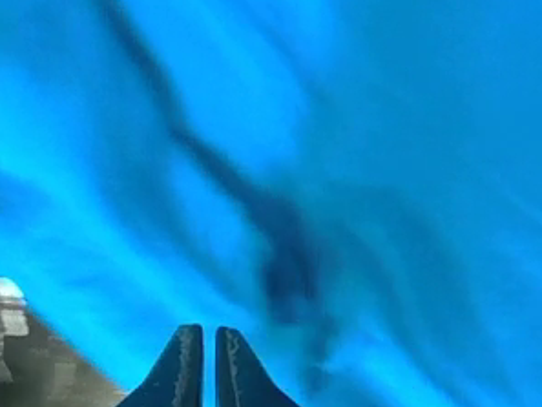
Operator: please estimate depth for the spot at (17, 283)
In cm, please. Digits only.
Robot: 21.6
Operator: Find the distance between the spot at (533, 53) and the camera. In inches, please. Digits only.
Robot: 5.3
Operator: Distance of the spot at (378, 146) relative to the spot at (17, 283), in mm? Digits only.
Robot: 125
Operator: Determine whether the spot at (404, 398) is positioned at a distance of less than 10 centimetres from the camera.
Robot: No.
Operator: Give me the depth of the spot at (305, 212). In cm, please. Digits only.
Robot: 16.5
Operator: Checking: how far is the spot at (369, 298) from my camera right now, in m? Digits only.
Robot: 0.162
